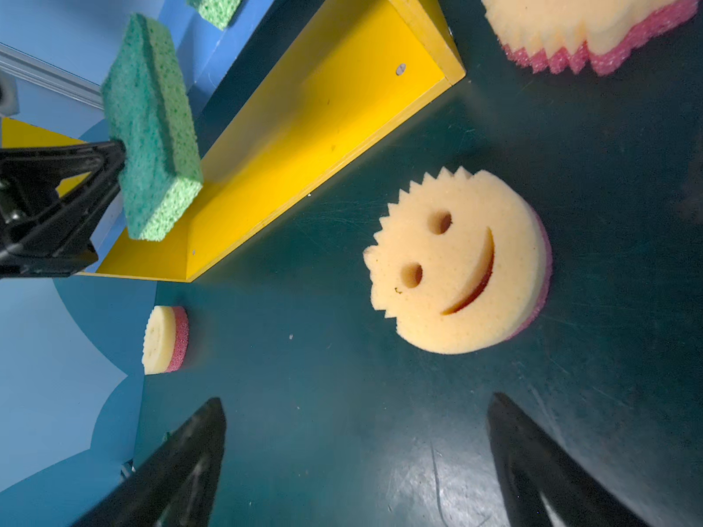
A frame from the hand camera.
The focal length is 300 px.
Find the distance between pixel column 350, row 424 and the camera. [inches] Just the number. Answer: 10.0
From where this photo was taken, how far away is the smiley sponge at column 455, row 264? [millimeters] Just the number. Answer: 165
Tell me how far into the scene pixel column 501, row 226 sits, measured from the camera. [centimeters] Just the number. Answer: 15.1
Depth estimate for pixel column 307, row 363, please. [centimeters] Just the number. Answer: 29.6
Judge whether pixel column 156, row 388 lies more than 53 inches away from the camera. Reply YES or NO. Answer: NO
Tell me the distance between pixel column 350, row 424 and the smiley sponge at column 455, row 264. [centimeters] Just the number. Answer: 16.2
